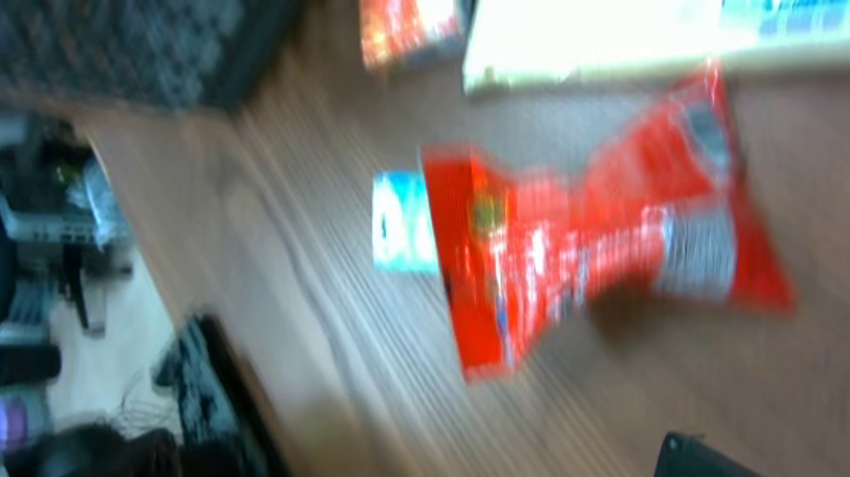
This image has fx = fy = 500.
Q1. Where does the packet at (547, 241) sit laterally compared with the fingertips? Reply in plain English.
A1. Maybe 5.8 centimeters to the right.

Q2. Is the gripper going to be short of the packet at (547, 241) even after moving 10 centimeters in the direction it points?
A2. yes

